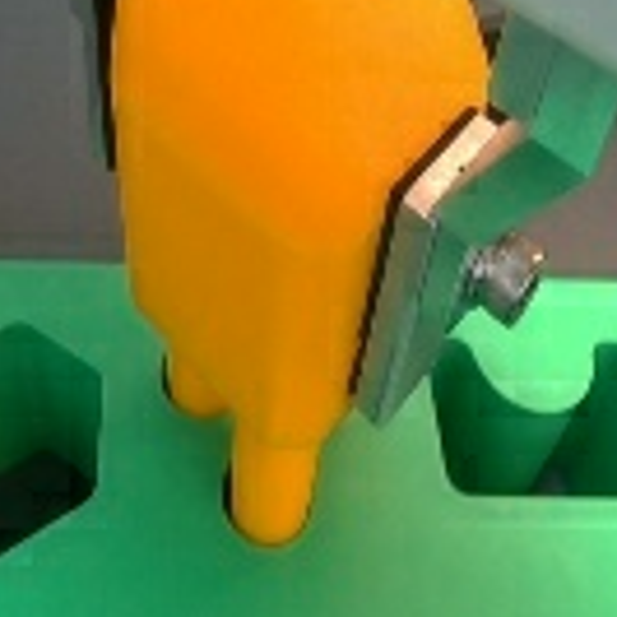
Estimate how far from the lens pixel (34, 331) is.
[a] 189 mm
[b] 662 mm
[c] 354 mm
a
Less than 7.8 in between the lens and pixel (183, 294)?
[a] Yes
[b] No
a
